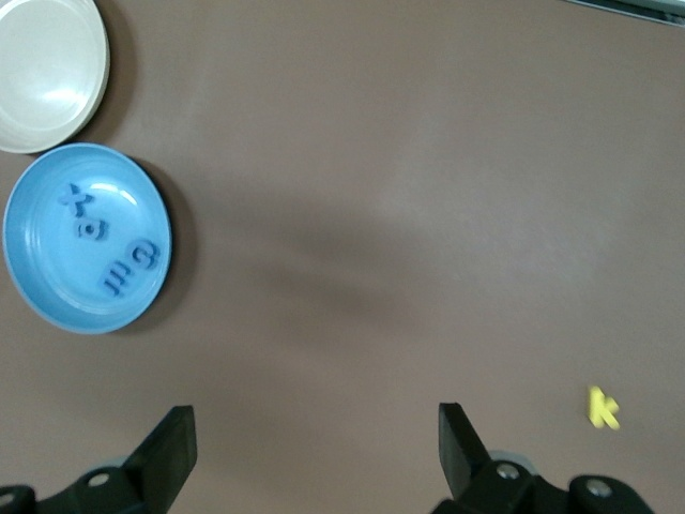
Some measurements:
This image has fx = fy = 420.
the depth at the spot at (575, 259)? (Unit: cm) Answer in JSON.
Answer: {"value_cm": 37.6}
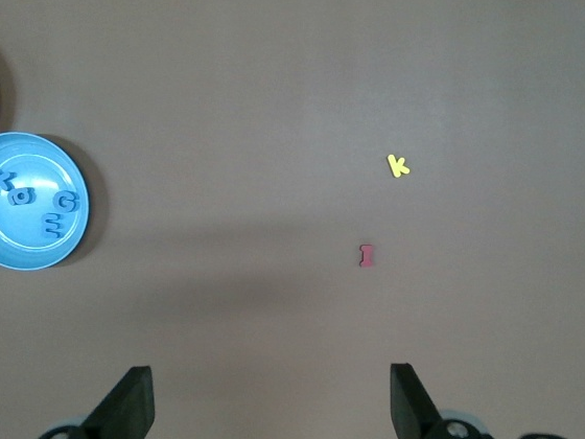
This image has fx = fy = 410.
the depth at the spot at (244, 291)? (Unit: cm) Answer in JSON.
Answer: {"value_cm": 59.8}
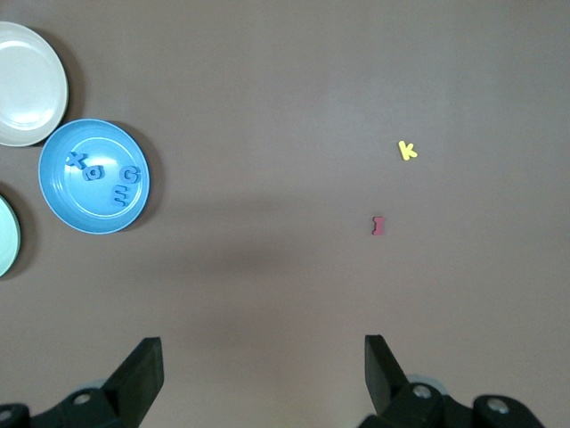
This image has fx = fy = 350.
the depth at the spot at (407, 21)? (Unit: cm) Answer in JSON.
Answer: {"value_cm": 54.2}
